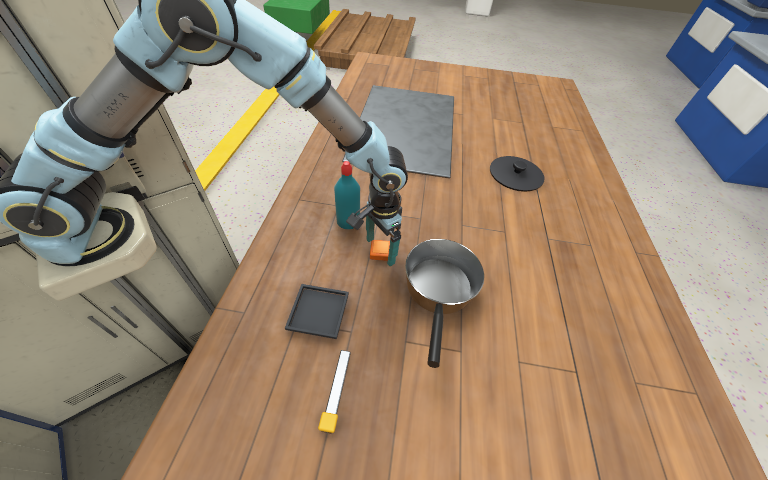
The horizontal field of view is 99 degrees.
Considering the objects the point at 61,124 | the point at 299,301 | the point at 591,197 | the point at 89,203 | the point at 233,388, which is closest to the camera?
the point at 61,124

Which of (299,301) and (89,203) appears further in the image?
(299,301)

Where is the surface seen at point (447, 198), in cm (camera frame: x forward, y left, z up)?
(100.5, -19.5, 12.7)

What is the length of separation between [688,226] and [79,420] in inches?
134.30

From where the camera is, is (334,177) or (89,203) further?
(334,177)

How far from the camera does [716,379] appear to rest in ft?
2.268

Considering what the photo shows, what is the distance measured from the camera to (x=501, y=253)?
0.877m

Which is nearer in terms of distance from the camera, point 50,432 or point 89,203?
point 89,203

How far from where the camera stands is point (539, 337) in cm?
72.8

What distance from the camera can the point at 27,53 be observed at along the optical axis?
52.1cm

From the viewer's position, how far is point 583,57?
4.113 metres

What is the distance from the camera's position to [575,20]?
16.686 ft

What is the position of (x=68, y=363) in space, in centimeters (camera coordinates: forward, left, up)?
(98.4, 94.6, -37.0)

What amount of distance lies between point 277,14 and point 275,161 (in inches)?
79.56

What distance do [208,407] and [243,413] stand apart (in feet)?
0.217

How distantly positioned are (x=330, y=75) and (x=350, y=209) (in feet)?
9.961

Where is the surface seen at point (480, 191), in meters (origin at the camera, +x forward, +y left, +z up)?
(1.036, -0.305, 0.153)

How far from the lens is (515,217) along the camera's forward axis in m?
0.969

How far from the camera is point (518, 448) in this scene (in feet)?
1.929

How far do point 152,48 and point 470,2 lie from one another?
5716mm

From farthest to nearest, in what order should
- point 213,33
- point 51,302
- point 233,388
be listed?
point 51,302, point 233,388, point 213,33

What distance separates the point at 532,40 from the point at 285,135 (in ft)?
12.363

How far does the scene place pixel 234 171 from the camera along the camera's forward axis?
2319mm
